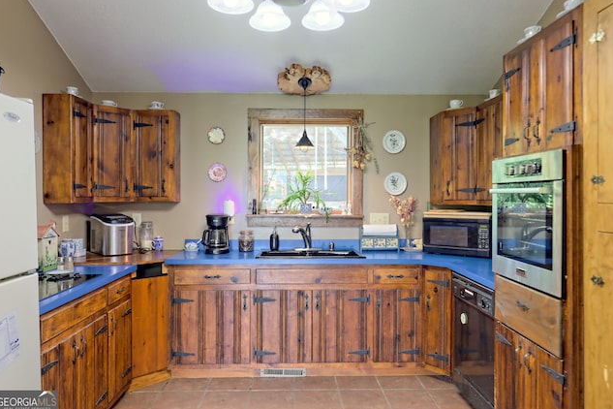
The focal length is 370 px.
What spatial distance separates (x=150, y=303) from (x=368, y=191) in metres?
2.12

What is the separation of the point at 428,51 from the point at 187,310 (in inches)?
113

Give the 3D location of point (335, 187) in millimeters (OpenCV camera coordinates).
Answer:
(284, -166, 3619)

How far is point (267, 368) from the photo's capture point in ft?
9.68

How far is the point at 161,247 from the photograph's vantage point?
3.40 m

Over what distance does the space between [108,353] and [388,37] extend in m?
3.03

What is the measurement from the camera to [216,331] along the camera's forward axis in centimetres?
293

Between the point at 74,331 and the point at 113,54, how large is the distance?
2199mm

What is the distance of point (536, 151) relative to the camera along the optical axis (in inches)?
70.3

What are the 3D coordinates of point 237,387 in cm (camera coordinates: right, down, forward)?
(-52, 139, 280)

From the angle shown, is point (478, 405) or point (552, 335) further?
point (478, 405)

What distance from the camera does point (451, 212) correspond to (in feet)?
10.4

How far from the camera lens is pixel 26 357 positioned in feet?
4.68

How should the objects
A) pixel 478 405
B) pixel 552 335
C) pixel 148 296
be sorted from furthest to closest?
pixel 148 296 > pixel 478 405 > pixel 552 335

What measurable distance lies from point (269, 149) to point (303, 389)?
2.11 m

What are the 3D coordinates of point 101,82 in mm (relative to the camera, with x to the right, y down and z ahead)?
(-1851, -1095, 3322)

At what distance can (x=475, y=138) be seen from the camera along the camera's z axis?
310 centimetres

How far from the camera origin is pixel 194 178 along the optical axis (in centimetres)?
348

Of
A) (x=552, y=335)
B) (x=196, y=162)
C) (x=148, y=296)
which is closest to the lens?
(x=552, y=335)

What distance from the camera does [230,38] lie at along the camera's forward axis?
113 inches

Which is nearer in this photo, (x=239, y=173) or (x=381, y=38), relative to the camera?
(x=381, y=38)

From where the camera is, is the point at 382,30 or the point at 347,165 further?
the point at 347,165

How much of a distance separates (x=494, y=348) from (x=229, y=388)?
1.87 metres
